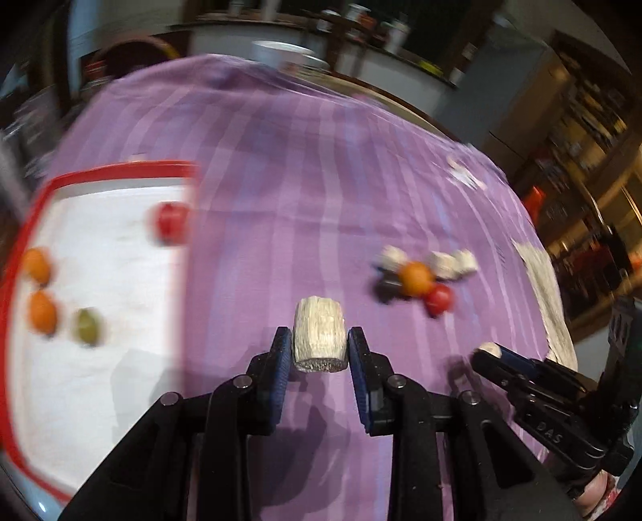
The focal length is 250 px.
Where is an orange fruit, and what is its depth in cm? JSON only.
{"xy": [417, 279], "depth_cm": 20.8}
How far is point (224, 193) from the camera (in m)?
0.222
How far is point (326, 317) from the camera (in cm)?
11.5
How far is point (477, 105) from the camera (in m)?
1.103
